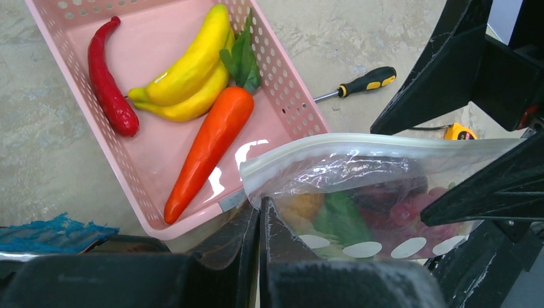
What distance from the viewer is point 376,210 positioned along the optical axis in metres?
0.176

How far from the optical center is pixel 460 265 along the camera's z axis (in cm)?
40.6

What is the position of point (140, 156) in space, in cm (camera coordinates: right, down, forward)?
(-15.7, 0.2, 32.2)

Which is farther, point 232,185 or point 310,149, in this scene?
point 232,185

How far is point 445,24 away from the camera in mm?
156

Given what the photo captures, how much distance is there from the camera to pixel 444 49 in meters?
0.157

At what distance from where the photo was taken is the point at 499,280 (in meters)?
0.416

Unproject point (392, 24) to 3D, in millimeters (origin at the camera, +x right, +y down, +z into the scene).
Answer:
(211, -234, 494)

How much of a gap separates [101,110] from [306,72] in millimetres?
275

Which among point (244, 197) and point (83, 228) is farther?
point (244, 197)

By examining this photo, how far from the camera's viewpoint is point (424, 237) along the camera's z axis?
20.7 cm

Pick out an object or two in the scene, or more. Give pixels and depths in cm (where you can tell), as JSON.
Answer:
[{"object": "red chili", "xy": [110, 79], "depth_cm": 31.0}, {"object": "yellow-black screwdriver", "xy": [362, 83], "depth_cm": 41.5}, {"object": "carrot", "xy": [208, 144], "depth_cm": 31.2}, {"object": "blue cloth", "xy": [54, 231], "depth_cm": 18.7}, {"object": "clear zip-top bag", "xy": [385, 186]}, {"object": "pink basket", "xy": [291, 112], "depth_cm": 35.2}]

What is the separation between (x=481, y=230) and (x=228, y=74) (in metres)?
0.449

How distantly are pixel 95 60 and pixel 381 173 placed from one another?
32.6cm

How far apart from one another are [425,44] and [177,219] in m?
0.511

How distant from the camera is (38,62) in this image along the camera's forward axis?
12.53 inches

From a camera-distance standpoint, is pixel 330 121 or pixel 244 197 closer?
pixel 244 197

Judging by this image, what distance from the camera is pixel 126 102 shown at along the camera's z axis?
312mm
